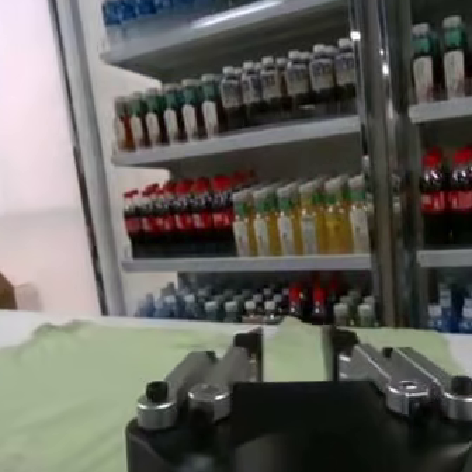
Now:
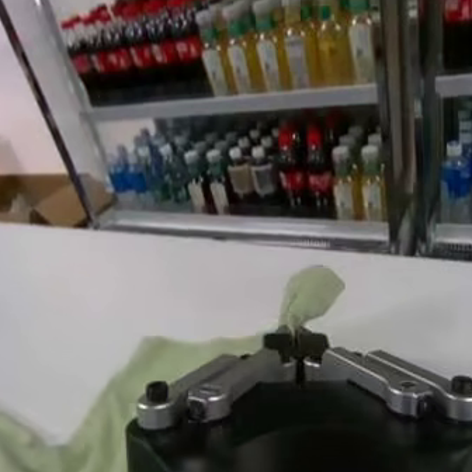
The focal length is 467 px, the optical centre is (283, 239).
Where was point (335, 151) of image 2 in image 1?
[336, 307]
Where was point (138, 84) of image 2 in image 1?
[176, 243]
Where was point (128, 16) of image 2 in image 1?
[178, 192]
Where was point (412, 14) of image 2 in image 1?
[396, 205]
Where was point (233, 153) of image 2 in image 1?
[248, 305]
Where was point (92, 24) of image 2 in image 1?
[147, 196]
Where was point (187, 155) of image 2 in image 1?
[208, 304]
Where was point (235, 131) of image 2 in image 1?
[250, 288]
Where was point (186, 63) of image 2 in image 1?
[218, 229]
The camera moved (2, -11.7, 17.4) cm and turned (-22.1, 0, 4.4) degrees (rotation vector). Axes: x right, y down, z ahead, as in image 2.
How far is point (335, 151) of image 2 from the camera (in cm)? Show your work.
Same point in image 1: (336, 307)
Lens distortion: small
Without the rotation = (336, 307) rotated by (22.1, 0, -4.4) degrees = (335, 120)
Parallax in y = 120 - 151 = -31 px
Pixels from centre = 120 - 239 = -119 px
Depth = (focal length * move down - pixels from centre * move ahead) / parallax = (467 * (-11.7) - (-119) * 17.4) / (-31) = (-5463.9 - (-2070.6)) / (-31) = -3393.3 / (-31) = 109.5 cm
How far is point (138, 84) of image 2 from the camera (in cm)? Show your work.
Same point in image 1: (176, 243)
Lens distortion: small
Without the rotation = (176, 243) rotated by (22.1, 0, -4.4) degrees = (162, 63)
Parallax in x = 162 - 138 = 24 px
Pixels from centre = 162 - 283 = -121 px
Depth = (focal length * move right - pixels from centre * move ahead) / parallax = (467 * 2 - (-121) * 17.4) / 24 = (934 - (-2105.4)) / 24 = 3039.4 / 24 = 126.6 cm
